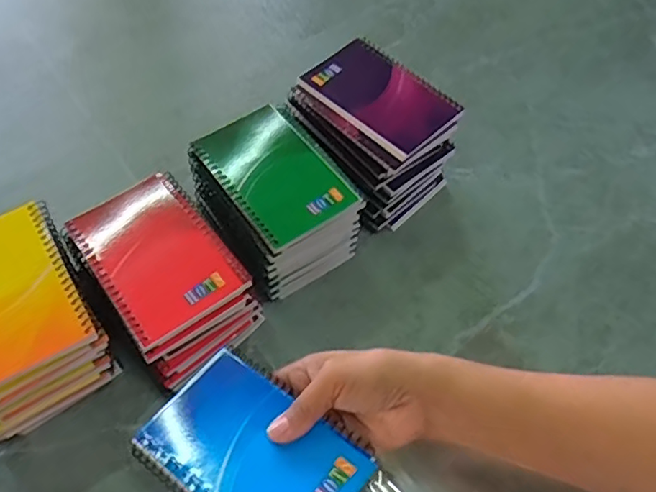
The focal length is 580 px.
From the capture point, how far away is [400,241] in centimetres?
52.6

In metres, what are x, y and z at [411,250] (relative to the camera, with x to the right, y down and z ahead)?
(0.076, 0.004, 0.523)

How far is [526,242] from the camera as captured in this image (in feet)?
1.775

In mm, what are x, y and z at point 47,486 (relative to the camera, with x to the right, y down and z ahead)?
(-198, 170, 407)

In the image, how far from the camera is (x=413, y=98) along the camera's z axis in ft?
1.672

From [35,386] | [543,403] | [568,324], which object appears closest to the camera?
[543,403]

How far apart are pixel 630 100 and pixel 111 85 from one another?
0.578 metres

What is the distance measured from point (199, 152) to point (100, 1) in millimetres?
400

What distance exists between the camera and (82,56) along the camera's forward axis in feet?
2.201

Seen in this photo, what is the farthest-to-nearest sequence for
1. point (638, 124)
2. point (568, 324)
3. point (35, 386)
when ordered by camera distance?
1. point (638, 124)
2. point (568, 324)
3. point (35, 386)

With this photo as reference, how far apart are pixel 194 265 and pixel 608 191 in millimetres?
414

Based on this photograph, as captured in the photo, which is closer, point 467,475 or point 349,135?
point 467,475

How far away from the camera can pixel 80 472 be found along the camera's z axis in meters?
0.412

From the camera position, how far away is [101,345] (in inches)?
16.19

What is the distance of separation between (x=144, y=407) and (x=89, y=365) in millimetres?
53

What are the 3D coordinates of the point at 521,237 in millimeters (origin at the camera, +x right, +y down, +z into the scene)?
(183, -8, 544)

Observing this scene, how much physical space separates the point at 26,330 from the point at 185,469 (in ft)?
0.496

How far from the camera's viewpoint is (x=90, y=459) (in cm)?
41.7

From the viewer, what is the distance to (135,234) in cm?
44.1

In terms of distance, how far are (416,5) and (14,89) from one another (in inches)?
18.97

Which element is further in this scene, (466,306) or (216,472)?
(466,306)

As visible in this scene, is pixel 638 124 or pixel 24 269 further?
pixel 638 124

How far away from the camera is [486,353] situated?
47.7 centimetres
